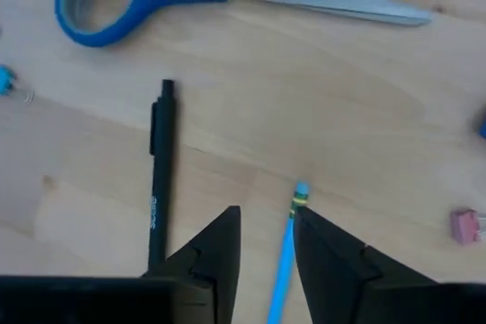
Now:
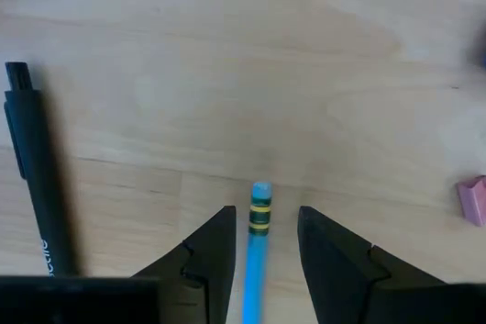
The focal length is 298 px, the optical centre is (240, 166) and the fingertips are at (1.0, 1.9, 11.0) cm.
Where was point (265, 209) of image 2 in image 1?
[303, 201]
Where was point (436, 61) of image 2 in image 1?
[447, 125]
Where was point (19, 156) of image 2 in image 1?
[153, 139]
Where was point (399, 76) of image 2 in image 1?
[418, 131]
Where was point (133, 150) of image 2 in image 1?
[226, 148]
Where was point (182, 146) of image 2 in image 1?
[259, 150]
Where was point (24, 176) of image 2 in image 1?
[152, 153]
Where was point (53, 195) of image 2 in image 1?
[169, 169]
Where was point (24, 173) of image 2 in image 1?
[153, 151]
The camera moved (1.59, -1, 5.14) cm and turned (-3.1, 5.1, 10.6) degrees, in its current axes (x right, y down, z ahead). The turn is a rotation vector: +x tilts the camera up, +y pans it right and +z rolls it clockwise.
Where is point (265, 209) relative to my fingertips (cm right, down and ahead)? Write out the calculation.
Same point in image 1: (303, 201)
Lens distortion: small
With the camera's turn undone = (303, 201) rotated by (3.1, -5.1, -10.6) degrees = (279, 175)
Disparity in y = 175 − 209 = -34 px
Pixels from centre = 175 − 166 = 9 px
Depth = (focal length × move down − pixels from centre × move ahead) ÷ disparity = (298 × (-1) − 9 × 5.14) ÷ (-34) = (-298 − 46.26) ÷ (-34) = -344.26 ÷ (-34) = 10.1 cm
Right of the camera = (x − centre x) × depth ÷ focal length = (265 − 240) × 10.1 ÷ 298 = 0.8 cm
Down from the camera = (y − centre y) × depth ÷ focal length = (209 − 166) × 10.1 ÷ 298 = 1.5 cm
Offset = (right, down, depth) − fingertips = (0.8, 1.5, 10.1) − (1.0, 1.9, 11.0) = (-0.2, -0.4, -0.9) cm
Between the fingers? yes
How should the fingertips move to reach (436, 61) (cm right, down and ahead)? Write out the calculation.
Same point in image 1: (447, 125)
Lens distortion: small
With the camera's turn undone = (447, 125) rotated by (3.1, -5.1, -10.6) degrees = (400, 78)
Disparity in x = 400 − 436 = -36 px
Pixels from centre = 400 − 240 = 160 px
Depth = (focal length × move right − pixels from centre × move ahead) ÷ disparity = (298 × 1.59 − 160 × 5.14) ÷ (-36) = (473.82 − 822.4) ÷ (-36) = -348.58 ÷ (-36) = 9.7 cm
Right of the camera = (x − centre x) × depth ÷ focal length = (436 − 240) × 9.7 ÷ 298 = 6.4 cm
Down from the camera = (y − centre y) × depth ÷ focal length = (61 − 166) × 9.7 ÷ 298 = -3.4 cm
Offset = (right, down, depth) − fingertips = (6.4, -3.4, 9.7) − (1.0, 1.9, 11.0) = (5.4, -5.3, -1.3) cm
Between the fingers? no
